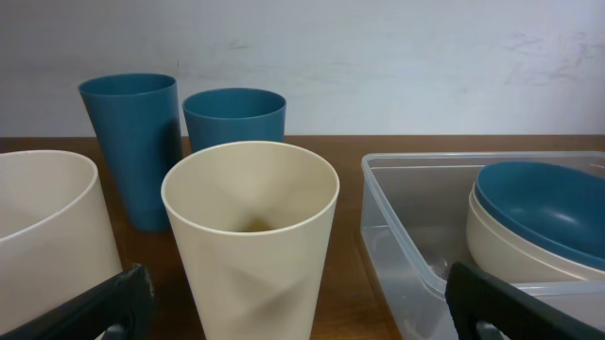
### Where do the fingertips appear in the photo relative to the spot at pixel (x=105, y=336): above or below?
above

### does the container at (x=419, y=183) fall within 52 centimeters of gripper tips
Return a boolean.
true

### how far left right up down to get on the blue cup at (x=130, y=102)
left by 15.8 centimeters; up by 0.6 centimeters

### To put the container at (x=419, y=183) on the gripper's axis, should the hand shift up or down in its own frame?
down

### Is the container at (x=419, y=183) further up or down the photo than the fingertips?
up

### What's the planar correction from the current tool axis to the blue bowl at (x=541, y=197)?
right by 28.2 centimeters; down by 11.5 centimeters

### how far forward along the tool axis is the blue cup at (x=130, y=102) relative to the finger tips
20.7 centimeters

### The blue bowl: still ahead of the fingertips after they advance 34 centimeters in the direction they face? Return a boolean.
false

